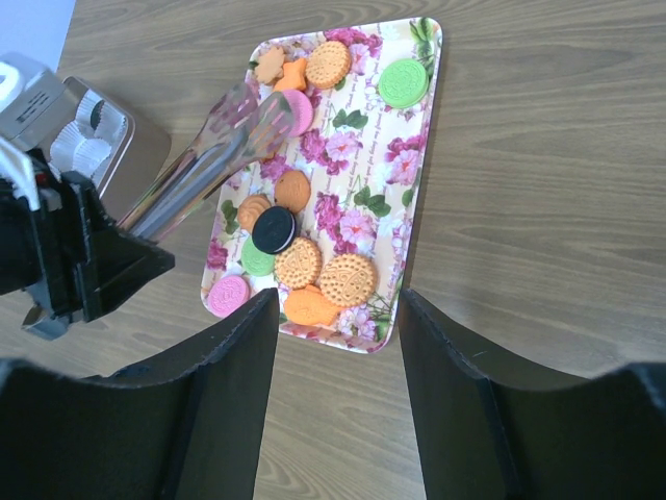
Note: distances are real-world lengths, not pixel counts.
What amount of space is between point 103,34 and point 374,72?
0.492 meters

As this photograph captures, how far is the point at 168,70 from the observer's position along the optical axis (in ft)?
1.746

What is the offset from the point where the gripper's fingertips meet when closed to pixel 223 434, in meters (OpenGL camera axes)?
(-0.021, -0.019, 0.069)

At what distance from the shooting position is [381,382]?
339 mm

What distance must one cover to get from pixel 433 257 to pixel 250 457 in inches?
10.09

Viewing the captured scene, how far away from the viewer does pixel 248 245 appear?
41.0 centimetres

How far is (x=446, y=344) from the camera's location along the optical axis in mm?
90

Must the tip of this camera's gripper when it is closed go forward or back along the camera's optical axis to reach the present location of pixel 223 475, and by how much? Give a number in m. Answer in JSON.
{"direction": "back", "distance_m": 0.067}

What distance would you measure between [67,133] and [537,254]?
613 millimetres

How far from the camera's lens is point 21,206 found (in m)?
0.224

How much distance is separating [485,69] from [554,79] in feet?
0.178

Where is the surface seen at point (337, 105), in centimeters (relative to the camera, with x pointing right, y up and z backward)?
(0.0, 14.2, -39.3)

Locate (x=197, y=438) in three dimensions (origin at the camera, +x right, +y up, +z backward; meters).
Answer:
(-0.023, -0.030, -0.066)

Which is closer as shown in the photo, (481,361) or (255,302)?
(481,361)

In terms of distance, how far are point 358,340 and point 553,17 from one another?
30.3 cm

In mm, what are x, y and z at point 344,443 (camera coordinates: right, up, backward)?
(6, -162, -345)

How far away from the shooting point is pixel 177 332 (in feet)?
1.487

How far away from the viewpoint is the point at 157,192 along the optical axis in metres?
0.334

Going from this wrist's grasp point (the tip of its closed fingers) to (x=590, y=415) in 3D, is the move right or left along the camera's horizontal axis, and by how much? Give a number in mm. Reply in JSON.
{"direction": "right", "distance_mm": 26}

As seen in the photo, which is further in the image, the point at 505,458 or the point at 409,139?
the point at 409,139

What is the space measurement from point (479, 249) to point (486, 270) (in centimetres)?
1.7

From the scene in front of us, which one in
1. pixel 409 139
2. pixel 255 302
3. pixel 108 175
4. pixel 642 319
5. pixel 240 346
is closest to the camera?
pixel 240 346

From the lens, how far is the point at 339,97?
394 mm

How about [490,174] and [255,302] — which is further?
[490,174]

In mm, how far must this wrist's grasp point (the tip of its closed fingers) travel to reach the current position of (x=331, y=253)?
224

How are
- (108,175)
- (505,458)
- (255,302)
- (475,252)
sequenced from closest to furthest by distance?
1. (505,458)
2. (255,302)
3. (475,252)
4. (108,175)

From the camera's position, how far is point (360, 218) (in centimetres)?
36.5
